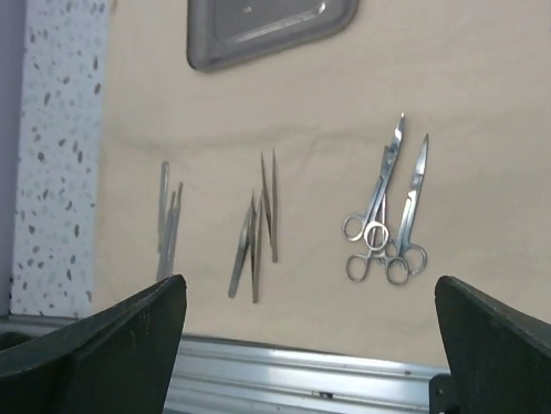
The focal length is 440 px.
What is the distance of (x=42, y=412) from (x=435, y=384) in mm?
379

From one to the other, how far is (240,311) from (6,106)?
0.67 m

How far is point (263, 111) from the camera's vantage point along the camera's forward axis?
0.53 meters

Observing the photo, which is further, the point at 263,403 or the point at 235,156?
the point at 235,156

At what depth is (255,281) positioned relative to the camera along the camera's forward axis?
1.664 feet

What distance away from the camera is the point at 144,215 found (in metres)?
0.63

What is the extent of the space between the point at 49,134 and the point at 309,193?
53.6 centimetres

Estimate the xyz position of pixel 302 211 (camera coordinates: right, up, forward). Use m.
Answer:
(0.031, -0.006, 0.484)

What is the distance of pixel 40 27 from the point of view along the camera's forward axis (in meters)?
0.85

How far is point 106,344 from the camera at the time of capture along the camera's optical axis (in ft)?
0.31

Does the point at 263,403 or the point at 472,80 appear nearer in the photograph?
the point at 472,80

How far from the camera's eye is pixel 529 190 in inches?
14.17

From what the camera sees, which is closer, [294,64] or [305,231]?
[305,231]

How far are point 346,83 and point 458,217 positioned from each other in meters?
0.19

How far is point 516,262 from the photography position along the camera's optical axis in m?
0.36

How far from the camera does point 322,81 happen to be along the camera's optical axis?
1.610 ft

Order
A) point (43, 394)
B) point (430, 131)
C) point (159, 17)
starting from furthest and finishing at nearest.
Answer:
point (159, 17), point (430, 131), point (43, 394)

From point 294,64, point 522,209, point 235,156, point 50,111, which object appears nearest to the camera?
point 522,209

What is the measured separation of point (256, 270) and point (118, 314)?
1.328 feet

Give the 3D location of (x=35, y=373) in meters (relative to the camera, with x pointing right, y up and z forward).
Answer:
(-0.039, -0.027, 0.072)

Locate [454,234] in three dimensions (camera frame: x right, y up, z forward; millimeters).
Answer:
(166, -25, 391)

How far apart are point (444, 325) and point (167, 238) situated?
503 millimetres

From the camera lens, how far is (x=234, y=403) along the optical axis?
0.50 m
